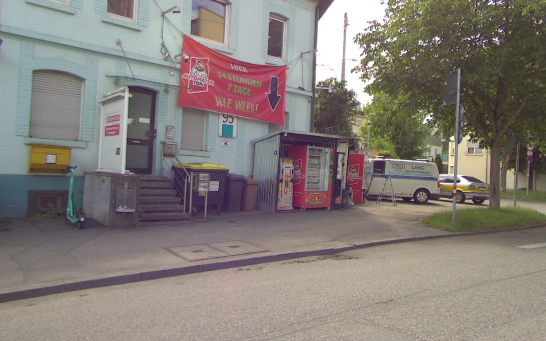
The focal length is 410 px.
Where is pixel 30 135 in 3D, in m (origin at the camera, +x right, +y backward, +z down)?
(-1.04, -1.67, -0.14)

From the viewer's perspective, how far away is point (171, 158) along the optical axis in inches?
444

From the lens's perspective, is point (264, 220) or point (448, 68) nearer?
point (264, 220)

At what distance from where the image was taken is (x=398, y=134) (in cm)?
3802

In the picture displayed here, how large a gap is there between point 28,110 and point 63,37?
14.8 inches

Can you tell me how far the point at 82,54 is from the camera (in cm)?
181

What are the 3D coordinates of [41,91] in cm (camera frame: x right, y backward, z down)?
(-102, -171, -33)

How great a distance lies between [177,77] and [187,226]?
4.42 meters

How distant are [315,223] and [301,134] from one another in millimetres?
3119

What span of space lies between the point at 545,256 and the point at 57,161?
8857mm

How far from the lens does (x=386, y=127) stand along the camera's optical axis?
3836cm

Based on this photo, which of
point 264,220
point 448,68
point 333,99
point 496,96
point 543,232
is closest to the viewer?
point 264,220

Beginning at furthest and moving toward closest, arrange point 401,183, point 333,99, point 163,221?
point 333,99 > point 401,183 > point 163,221

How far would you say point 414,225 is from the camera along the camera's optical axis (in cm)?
1127

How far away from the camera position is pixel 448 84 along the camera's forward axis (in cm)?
1210

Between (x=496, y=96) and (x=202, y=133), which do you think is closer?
(x=202, y=133)

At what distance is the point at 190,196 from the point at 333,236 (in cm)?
371

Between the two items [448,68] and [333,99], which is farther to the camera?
[333,99]

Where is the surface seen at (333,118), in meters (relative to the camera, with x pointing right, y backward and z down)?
(3.31, -22.80, -2.78)

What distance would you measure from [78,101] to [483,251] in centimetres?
853

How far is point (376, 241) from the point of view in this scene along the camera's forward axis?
917 centimetres

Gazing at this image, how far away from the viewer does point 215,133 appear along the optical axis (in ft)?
40.0

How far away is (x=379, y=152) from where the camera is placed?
76.3 feet
